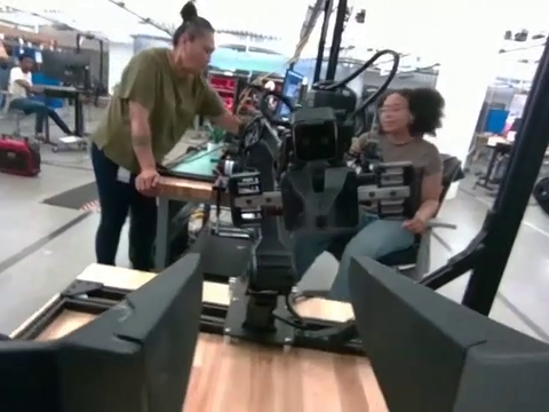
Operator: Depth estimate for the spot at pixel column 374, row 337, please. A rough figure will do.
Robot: The camera is 9 centimeters from the spot at pixel column 374, row 337.
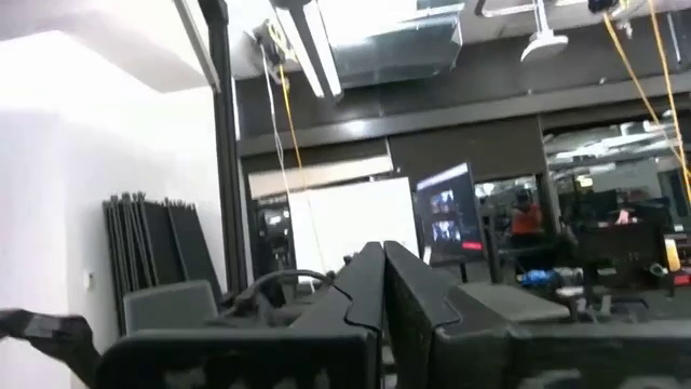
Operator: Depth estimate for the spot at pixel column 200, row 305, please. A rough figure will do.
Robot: The camera is 207 centimeters from the spot at pixel column 200, row 305.
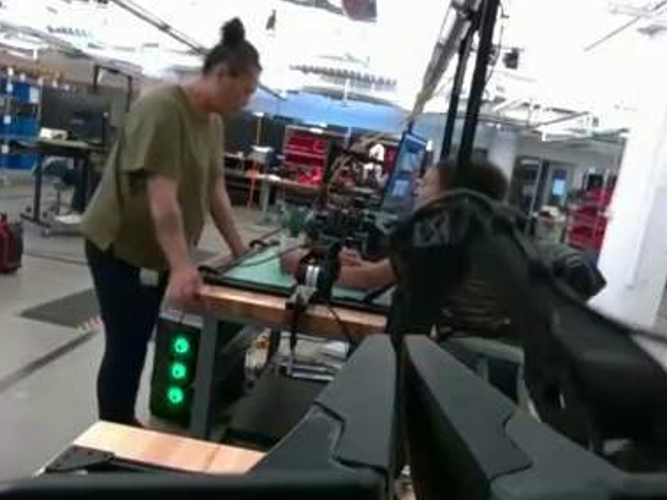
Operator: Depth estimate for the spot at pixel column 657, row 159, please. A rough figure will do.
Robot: The camera is 410 centimeters from the spot at pixel column 657, row 159.
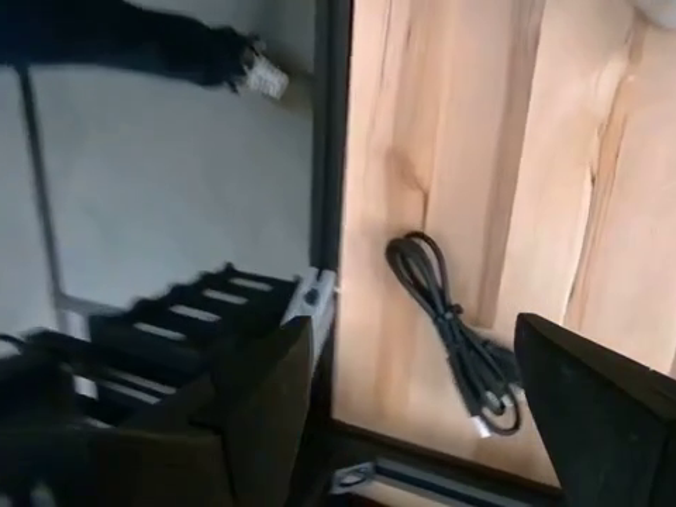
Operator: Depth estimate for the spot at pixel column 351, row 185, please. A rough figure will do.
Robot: The camera is 26 centimeters from the spot at pixel column 351, row 185.
